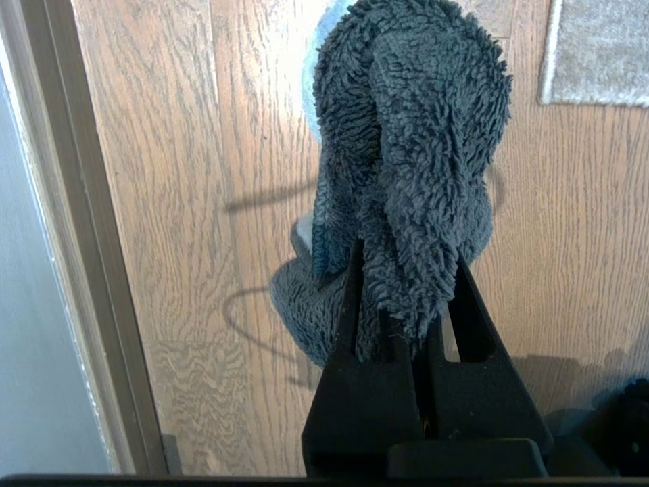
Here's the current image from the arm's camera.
Pixel (167, 267) has a depth from the camera of 476 millimeters.
Looking through the camera, pixel (280, 31) is about 377 millimeters away.
Relative to the camera, pixel (165, 90) sits at a depth of 405 millimeters.
The distance separating pixel (241, 30) and pixel (165, 90) is roughly 86 millimeters.
The distance between the lens and pixel (149, 123) is 418 millimeters.
